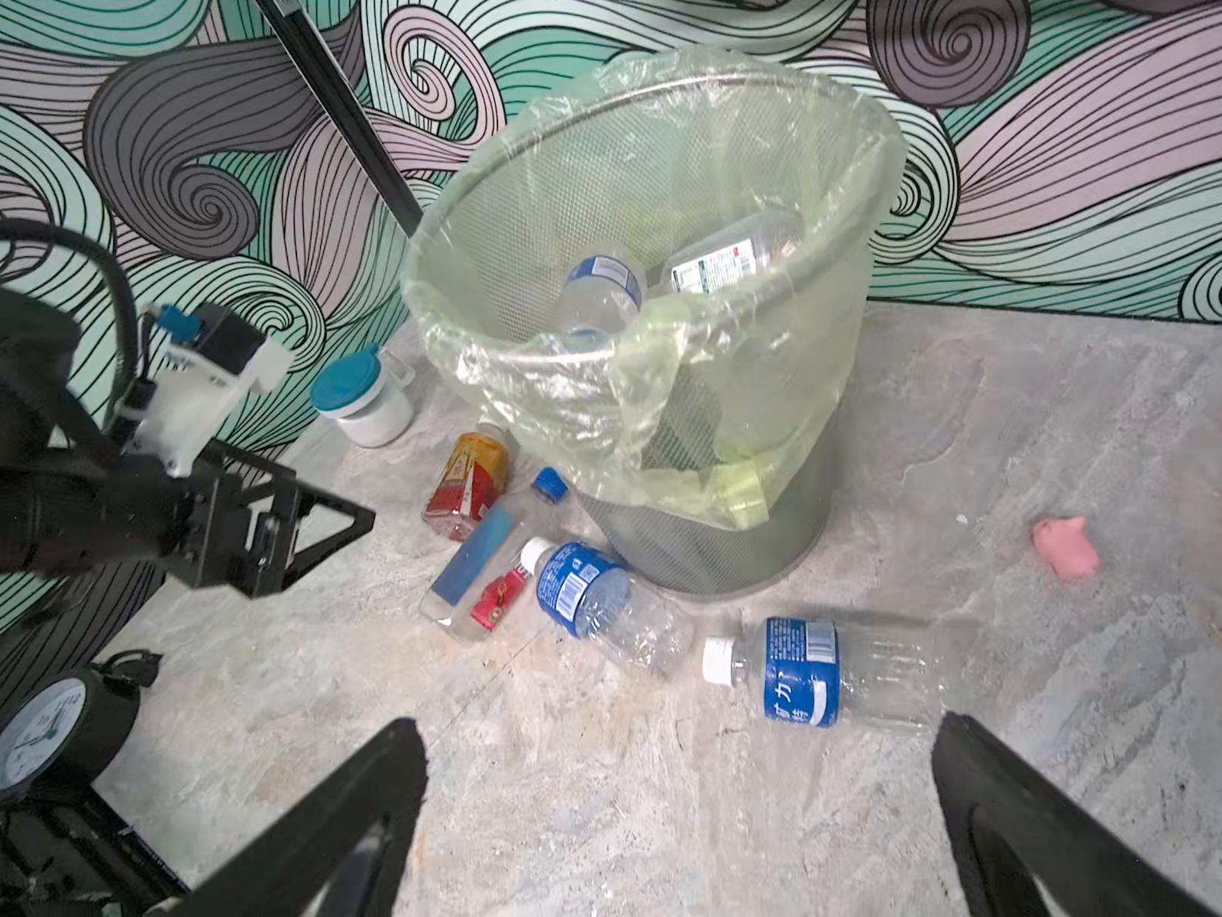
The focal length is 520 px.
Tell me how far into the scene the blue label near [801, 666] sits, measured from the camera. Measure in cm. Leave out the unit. 32.8
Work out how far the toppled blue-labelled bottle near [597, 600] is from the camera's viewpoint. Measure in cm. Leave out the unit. 38.7
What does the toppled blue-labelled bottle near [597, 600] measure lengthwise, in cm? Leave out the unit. 16.3
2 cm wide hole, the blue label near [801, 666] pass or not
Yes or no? No.
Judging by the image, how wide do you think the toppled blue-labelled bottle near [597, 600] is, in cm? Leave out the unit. 6.0
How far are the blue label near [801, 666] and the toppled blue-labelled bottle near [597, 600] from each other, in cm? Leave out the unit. 15.2
